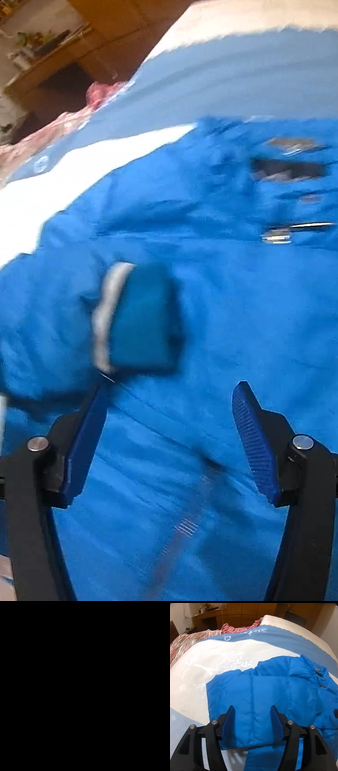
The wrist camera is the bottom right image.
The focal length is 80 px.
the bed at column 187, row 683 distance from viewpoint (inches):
7.8
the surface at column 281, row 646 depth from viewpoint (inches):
11.8
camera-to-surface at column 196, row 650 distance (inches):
10.3
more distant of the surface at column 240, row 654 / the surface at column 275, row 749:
surface at column 240, row 654
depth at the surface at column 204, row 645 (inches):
10.9
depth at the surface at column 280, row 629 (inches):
15.5
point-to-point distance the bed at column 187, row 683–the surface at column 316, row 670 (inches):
18.9
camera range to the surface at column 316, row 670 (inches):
9.3
